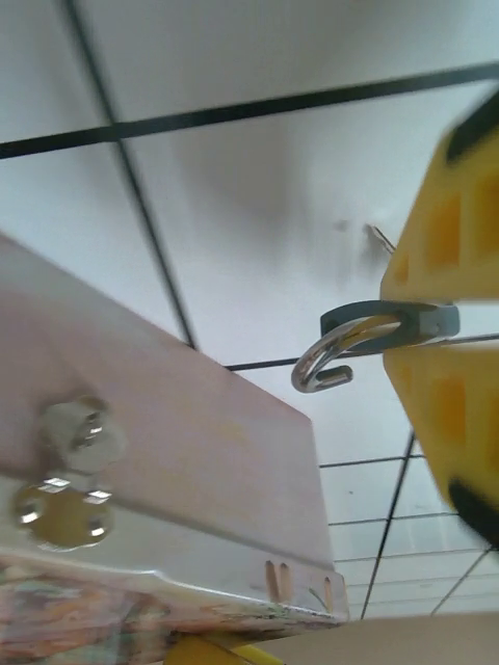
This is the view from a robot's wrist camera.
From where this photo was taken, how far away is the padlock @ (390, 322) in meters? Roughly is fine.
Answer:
0.10
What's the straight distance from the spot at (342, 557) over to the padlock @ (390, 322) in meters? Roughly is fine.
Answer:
0.35
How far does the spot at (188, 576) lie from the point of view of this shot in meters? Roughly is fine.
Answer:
0.11
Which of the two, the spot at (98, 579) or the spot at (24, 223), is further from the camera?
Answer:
spot at (24, 223)
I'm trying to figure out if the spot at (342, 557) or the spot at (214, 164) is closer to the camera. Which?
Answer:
spot at (214, 164)
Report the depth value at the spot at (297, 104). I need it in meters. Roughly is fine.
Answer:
0.10
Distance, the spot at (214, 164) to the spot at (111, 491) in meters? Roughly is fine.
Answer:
0.09
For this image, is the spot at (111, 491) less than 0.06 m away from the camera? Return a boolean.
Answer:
false
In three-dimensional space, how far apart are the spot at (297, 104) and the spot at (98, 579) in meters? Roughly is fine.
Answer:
0.13
